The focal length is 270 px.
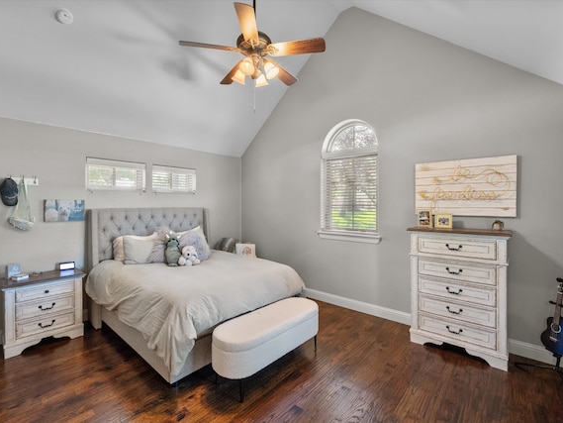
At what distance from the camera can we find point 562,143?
2.39 metres

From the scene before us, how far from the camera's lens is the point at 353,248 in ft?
12.0

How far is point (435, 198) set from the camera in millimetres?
2969

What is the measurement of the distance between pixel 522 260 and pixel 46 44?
483cm

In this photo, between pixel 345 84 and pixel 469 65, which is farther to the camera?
pixel 345 84

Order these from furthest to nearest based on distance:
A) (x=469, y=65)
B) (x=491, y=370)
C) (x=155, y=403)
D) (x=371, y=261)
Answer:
(x=371, y=261) → (x=469, y=65) → (x=491, y=370) → (x=155, y=403)

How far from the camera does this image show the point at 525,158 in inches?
100

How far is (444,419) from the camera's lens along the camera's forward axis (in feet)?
5.98

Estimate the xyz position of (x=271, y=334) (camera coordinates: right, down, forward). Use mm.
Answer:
(-78, 955, 2113)

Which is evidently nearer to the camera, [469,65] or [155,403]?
[155,403]

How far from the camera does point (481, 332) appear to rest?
96.6 inches

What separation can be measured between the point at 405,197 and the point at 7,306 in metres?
4.17

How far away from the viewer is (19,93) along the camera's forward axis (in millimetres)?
2678

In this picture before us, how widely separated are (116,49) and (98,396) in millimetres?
3124

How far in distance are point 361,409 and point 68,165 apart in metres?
3.81

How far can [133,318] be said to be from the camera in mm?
2351

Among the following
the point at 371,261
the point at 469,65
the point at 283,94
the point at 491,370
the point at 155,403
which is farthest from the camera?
the point at 283,94

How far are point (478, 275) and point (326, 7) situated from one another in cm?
351

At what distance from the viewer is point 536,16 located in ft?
6.03

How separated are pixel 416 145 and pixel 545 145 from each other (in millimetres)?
1078

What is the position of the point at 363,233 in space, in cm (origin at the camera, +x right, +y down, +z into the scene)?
(107, 29, 357)

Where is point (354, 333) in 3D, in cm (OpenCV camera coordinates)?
(82, 136, 304)

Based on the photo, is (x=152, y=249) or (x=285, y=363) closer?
(x=285, y=363)
